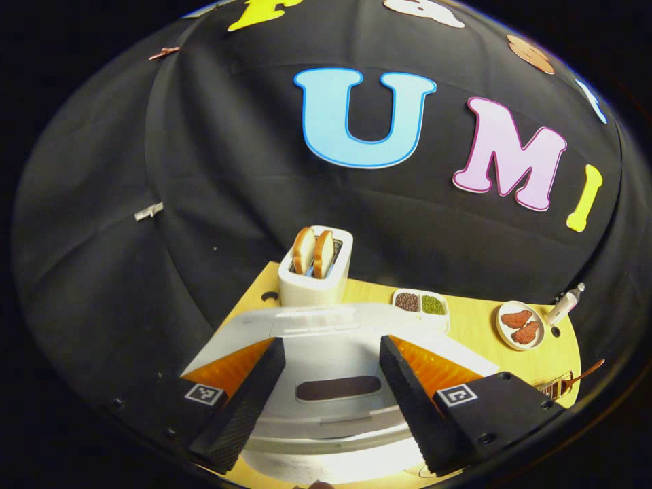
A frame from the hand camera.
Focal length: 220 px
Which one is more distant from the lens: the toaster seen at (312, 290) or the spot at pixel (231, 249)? Probably the spot at pixel (231, 249).
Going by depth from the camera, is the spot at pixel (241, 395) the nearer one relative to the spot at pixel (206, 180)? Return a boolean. True
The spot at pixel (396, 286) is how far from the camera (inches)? Roughly 26.2 inches.
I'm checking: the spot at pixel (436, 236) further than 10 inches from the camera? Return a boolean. True
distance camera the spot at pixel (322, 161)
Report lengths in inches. It's about 19.7 inches away.
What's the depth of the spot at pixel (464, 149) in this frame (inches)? About 15.7 inches from the camera.
